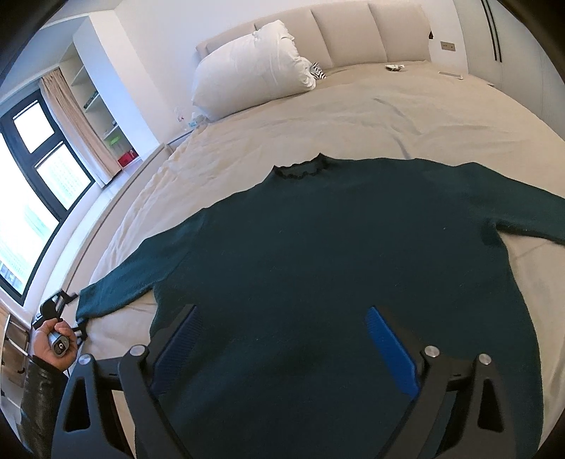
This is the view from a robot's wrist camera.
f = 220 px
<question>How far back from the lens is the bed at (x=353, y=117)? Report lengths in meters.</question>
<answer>That's 0.491 meters.</answer>
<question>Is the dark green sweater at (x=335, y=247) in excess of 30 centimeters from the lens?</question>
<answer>No.</answer>
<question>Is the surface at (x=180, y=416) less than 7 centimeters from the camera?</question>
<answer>No.</answer>
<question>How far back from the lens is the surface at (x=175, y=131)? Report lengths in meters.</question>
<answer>1.707 meters, roughly.</answer>
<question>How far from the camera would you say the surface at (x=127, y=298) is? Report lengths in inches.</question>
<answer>11.9 inches.</answer>
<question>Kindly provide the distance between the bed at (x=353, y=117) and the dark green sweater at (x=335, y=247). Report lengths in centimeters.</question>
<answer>45.4 centimeters</answer>
